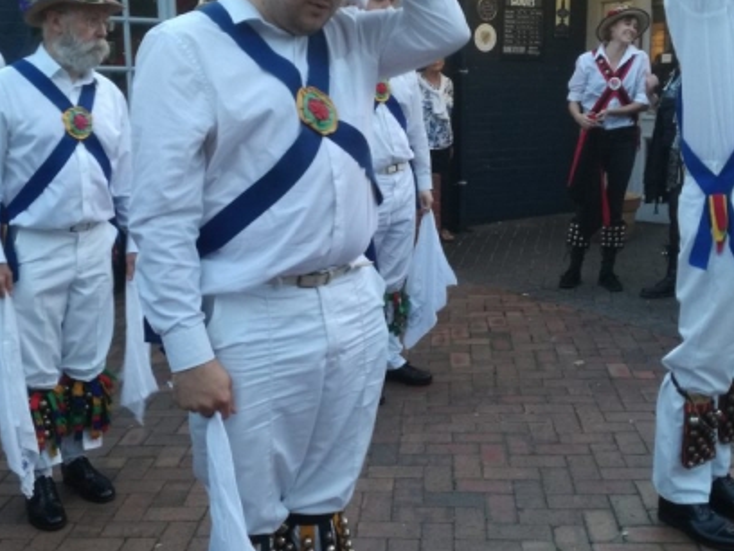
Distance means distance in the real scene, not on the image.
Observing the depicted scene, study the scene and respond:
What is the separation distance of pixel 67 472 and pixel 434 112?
17.4ft

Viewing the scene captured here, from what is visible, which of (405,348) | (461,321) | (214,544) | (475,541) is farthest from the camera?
(461,321)

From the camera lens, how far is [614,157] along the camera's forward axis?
762 centimetres

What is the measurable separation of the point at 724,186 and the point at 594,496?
1408 mm

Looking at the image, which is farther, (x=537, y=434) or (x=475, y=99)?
(x=475, y=99)

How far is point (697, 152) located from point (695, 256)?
1.18ft

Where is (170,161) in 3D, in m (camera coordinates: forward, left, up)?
(2.15, 0.43, 0.25)

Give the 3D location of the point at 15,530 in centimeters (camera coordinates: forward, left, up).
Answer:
(382, 138, -100)

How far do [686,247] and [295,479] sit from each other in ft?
5.60

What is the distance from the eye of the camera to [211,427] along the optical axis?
2.21 m

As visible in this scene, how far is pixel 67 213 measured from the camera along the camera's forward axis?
3.78 meters

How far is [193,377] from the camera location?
2.18m

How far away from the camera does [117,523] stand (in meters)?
3.86

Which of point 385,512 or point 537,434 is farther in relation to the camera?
point 537,434

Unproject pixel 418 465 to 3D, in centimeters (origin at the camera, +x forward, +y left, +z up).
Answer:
(433, -23, -85)

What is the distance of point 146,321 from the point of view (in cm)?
227

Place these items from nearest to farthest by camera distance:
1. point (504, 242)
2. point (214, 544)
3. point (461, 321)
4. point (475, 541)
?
point (214, 544), point (475, 541), point (461, 321), point (504, 242)

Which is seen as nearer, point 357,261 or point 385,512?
point 357,261

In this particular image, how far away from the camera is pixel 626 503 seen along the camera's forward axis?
3874mm

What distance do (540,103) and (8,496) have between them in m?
7.77

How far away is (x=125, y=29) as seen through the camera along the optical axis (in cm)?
808

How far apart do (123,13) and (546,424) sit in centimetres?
523

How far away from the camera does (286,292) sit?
7.53 ft
